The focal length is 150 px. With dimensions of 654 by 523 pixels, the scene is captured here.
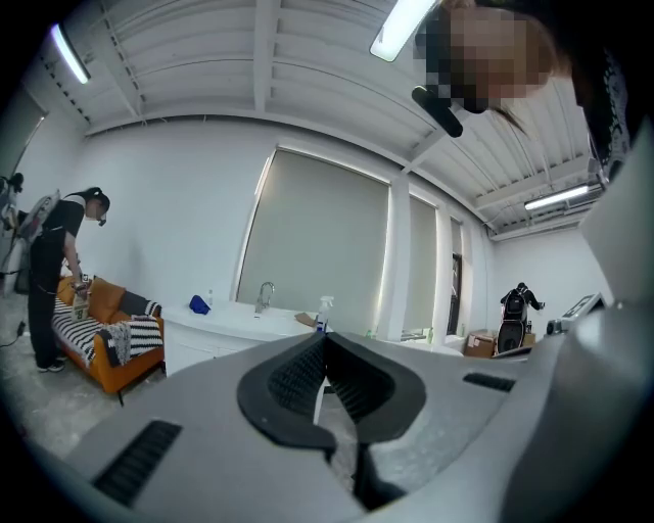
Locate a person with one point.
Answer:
(56,276)

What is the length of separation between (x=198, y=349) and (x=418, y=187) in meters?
2.88

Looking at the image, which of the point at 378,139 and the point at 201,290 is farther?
the point at 378,139

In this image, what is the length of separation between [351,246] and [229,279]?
1226 mm

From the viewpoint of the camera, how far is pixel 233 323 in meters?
0.79

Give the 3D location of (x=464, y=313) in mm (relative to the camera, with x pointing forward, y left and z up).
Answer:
(2233, -2589, -973)

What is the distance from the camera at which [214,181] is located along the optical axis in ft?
3.73

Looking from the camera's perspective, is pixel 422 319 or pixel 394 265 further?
pixel 422 319

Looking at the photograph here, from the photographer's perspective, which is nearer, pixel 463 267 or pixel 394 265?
pixel 394 265

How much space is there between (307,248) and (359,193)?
956 mm

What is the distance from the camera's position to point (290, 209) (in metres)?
1.50

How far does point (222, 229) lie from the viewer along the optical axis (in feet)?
3.73

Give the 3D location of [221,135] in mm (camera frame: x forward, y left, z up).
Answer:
(1179, 1096, 1328)

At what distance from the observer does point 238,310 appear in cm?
106.2

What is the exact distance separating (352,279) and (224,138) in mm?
2048

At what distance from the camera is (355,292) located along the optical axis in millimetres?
1652

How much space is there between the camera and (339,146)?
1.58m

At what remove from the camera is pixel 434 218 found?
2.25 meters
